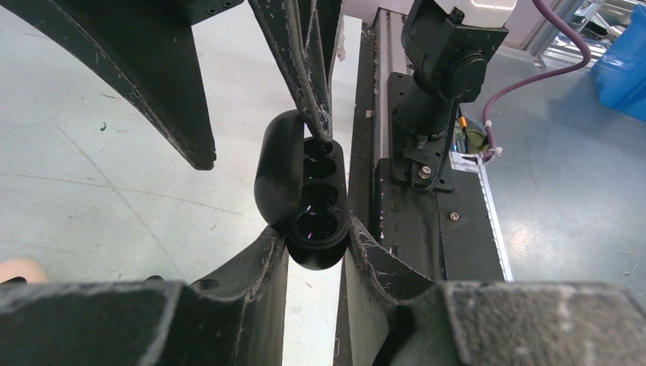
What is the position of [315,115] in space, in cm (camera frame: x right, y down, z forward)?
(-0.4, -2.7, 13.0)

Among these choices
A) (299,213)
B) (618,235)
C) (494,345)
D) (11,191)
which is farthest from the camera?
(618,235)

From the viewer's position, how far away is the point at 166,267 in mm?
253

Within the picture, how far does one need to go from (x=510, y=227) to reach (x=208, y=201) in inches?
11.95

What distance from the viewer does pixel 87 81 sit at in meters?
0.355

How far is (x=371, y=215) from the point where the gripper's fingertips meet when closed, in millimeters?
187

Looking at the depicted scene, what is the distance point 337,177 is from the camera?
0.414 feet

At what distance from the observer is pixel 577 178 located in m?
0.412

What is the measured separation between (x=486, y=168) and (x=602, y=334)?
396mm

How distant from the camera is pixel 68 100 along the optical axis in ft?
1.098

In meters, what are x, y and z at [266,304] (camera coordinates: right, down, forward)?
(-0.015, 0.030, 0.081)

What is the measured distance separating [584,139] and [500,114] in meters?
0.129

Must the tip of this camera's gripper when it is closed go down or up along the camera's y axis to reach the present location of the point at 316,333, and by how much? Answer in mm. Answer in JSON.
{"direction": "down", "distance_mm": 95}

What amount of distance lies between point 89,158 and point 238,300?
0.317 metres

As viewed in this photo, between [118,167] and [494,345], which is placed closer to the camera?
[494,345]

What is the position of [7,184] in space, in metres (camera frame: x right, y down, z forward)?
(-0.262, 0.001, 0.267)

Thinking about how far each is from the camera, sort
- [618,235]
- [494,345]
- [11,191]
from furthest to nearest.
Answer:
[618,235] → [11,191] → [494,345]

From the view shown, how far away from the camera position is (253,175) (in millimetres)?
322

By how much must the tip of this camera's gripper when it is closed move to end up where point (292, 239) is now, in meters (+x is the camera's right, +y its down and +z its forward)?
(-0.009, 0.002, -0.034)

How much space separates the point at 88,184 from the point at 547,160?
515 mm

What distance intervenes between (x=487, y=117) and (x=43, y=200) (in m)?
0.489

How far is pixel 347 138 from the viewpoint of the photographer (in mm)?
381

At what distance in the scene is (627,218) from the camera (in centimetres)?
38.5

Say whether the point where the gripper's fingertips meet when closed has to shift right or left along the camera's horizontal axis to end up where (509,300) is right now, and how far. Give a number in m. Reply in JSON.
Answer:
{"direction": "right", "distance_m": 0.022}

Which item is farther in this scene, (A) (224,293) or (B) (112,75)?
(B) (112,75)

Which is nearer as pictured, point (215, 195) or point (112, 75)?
point (112, 75)

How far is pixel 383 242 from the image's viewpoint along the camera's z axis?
30.2 cm
